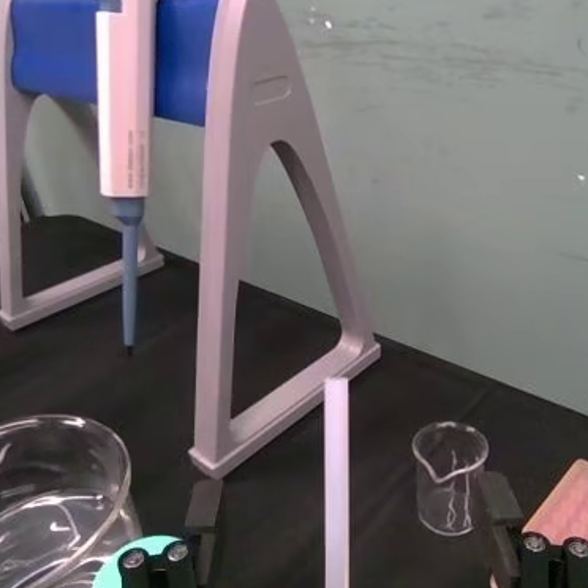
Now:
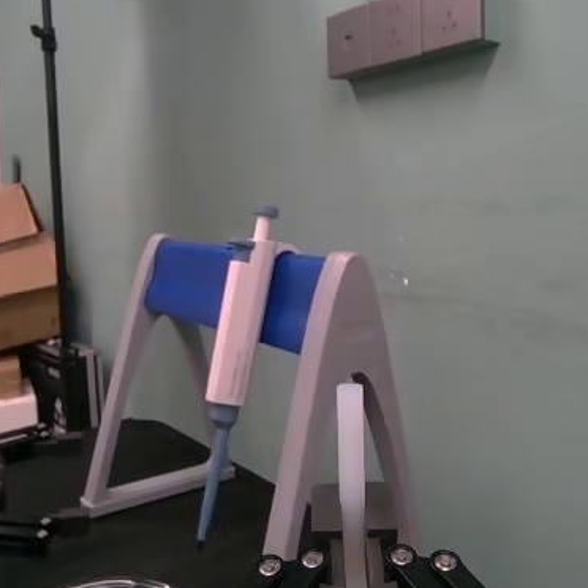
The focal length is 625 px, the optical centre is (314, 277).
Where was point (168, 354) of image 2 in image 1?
[78, 139]
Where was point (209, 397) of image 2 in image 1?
[105, 191]
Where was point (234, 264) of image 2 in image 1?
[103, 17]
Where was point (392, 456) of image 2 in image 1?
[329, 230]
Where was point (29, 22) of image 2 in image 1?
out of view
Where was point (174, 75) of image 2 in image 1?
out of view
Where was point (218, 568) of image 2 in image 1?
[159, 363]
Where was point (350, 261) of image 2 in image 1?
out of view
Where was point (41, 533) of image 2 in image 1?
out of view
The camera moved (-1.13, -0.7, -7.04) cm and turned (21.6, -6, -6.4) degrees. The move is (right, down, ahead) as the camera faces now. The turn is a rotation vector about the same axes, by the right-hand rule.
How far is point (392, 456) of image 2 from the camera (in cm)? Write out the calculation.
In image 1: (329, 230)
Lens distortion: small
With the camera's turn undone = (329, 230) rotated by (-21.6, 6, 6.4) degrees = (389, 478)
Parallax in y = 478 − 456 = 22 px
Pixels from centre = 478 − 277 = 201 px
Depth = (focal length × move down − pixels from centre × move ahead) / parallax = (625 × (-0.7) − 201 × (-7.04)) / 22 = (-437.5 − (-1415.04)) / 22 = 977.54 / 22 = 44.4 cm
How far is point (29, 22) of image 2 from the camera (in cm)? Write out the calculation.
In image 1: out of view, so can't triangulate
Depth by eye ≈ 198.7 cm
